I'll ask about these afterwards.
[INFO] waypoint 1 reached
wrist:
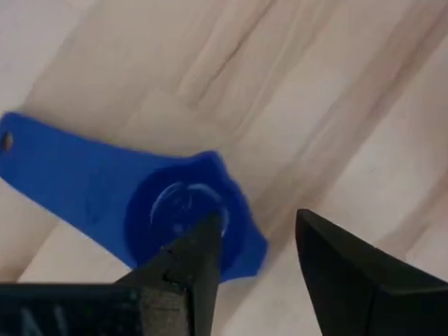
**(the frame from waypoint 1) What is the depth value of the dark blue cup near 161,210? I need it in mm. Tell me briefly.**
About 130 millimetres.

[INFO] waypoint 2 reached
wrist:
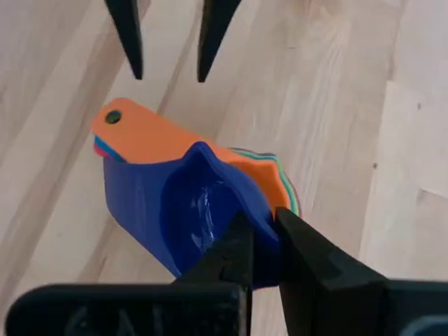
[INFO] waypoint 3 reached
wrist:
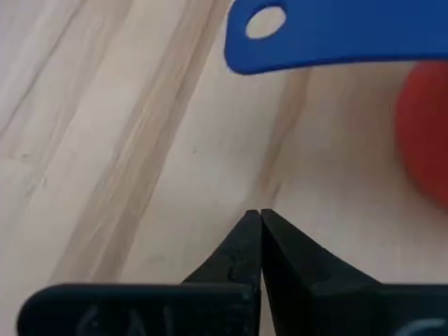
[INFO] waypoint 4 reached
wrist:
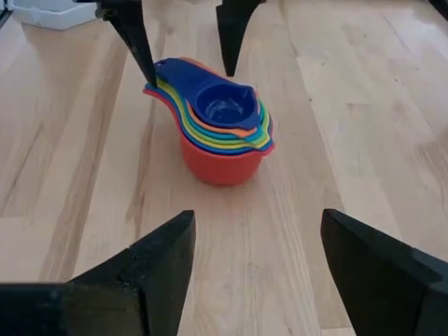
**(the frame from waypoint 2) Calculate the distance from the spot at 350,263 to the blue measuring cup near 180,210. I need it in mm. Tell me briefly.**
70 millimetres

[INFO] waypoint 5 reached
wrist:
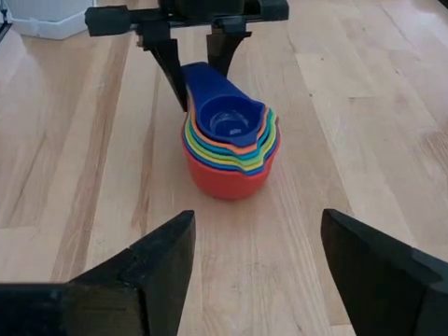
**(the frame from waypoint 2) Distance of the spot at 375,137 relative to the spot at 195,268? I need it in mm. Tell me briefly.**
roughly 257 millimetres

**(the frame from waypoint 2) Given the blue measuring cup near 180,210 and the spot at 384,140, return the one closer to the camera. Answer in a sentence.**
That's the blue measuring cup near 180,210.

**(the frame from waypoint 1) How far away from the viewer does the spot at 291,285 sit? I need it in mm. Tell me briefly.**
Around 141 millimetres.

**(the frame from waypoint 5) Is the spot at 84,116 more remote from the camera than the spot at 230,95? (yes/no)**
Yes.

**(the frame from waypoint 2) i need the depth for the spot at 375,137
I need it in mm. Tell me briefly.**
271 millimetres.

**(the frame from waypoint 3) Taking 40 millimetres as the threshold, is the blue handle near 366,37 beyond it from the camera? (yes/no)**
Yes.

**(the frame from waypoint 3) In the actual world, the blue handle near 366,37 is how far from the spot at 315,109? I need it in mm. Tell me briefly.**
About 66 millimetres, straight-line.

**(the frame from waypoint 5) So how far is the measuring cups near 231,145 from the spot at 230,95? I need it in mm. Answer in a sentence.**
They're about 49 millimetres apart.

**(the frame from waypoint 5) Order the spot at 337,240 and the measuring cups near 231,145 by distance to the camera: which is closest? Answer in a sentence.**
It looks like the spot at 337,240 is nearer.

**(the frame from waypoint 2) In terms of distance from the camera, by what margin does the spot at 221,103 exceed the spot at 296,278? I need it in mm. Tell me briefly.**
Around 188 millimetres deeper.

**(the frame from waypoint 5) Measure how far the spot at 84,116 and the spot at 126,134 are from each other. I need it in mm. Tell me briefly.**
Best guess: 60 millimetres.

